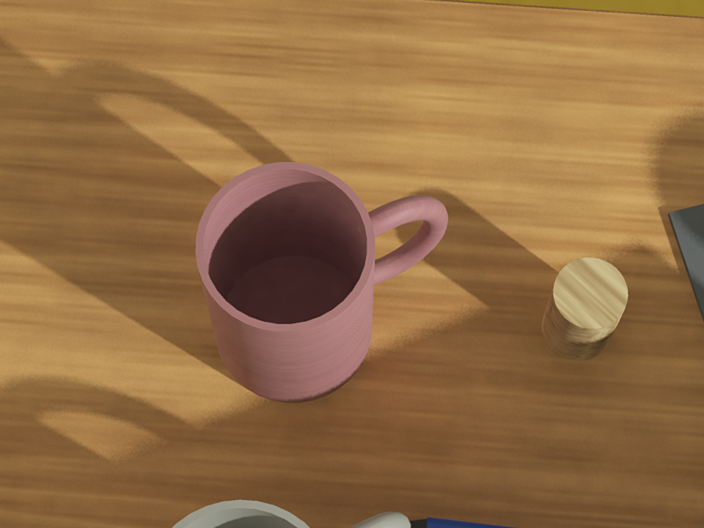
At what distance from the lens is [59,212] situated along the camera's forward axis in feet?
2.731

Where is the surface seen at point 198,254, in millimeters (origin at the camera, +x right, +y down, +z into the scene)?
(-58, -4, 713)

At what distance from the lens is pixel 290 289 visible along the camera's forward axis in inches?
32.16

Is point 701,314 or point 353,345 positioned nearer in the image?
point 353,345

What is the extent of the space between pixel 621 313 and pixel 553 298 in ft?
0.093

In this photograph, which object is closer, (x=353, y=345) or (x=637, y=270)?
(x=353, y=345)

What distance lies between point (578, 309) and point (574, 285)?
0.010 meters

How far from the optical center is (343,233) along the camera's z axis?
0.767 m

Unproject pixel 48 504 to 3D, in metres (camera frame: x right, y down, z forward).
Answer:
(-0.128, 0.101, 0.791)

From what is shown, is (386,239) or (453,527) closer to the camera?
(453,527)

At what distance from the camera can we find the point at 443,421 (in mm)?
802

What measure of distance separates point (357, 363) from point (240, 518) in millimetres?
120

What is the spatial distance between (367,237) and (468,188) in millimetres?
132

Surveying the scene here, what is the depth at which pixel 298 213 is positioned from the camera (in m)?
0.771

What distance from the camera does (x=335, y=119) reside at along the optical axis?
0.847m

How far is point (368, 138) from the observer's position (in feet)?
2.769

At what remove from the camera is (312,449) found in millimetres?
798
